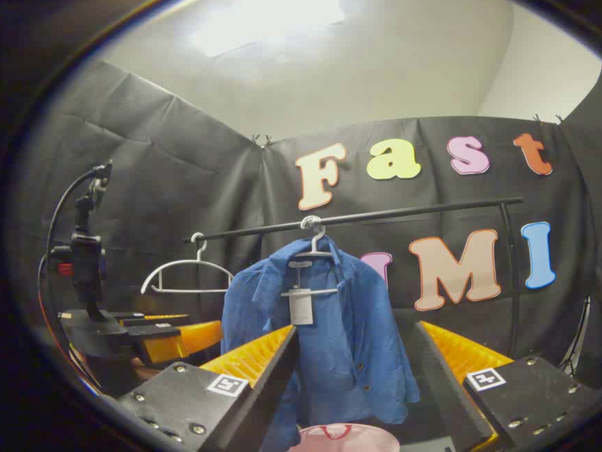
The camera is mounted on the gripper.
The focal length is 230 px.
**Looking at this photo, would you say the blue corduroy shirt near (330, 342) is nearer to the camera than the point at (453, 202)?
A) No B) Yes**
B

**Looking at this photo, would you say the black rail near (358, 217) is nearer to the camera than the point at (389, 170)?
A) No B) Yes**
B

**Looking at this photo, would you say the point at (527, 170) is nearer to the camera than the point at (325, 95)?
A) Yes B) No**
A

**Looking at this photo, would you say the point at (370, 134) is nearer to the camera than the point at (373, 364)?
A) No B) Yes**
A

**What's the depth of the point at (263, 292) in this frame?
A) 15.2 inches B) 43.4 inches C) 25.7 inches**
A

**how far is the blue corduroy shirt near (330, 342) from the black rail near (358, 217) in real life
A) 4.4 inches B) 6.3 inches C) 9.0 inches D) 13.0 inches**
D

